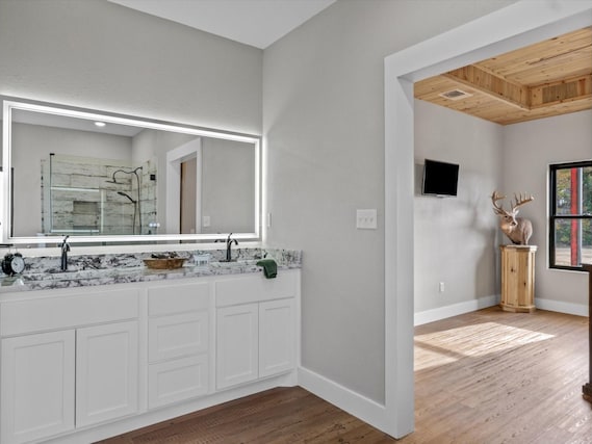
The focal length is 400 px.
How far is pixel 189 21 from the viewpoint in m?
3.01

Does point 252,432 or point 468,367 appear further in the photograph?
point 468,367

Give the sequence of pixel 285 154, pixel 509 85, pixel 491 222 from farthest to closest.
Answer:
pixel 491 222
pixel 509 85
pixel 285 154

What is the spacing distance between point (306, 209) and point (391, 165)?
88 cm

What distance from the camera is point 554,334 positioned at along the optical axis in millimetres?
4169

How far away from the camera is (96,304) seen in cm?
220

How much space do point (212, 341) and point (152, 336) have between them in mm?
384

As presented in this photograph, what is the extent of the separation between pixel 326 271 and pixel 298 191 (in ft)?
2.20

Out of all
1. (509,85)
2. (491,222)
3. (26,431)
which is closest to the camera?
(26,431)

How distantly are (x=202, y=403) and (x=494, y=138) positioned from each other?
512 cm

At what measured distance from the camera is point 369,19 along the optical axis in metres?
2.45

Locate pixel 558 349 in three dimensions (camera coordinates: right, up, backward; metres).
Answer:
(2.44, -1.19, -3.67)

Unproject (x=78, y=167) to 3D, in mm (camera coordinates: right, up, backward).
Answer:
(-1451, 362, -2722)

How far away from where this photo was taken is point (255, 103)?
3.47 metres

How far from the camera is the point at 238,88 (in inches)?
132

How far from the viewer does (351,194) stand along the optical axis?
8.50 feet

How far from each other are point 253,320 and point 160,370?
0.66 m

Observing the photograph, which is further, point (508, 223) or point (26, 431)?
point (508, 223)

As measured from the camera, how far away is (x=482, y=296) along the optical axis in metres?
5.41

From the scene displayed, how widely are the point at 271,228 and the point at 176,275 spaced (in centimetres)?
112

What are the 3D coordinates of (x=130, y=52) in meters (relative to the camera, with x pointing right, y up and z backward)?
(-1.16, 1.19, -2.85)

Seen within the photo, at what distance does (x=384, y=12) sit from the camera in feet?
7.72

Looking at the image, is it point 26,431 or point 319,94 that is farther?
point 319,94
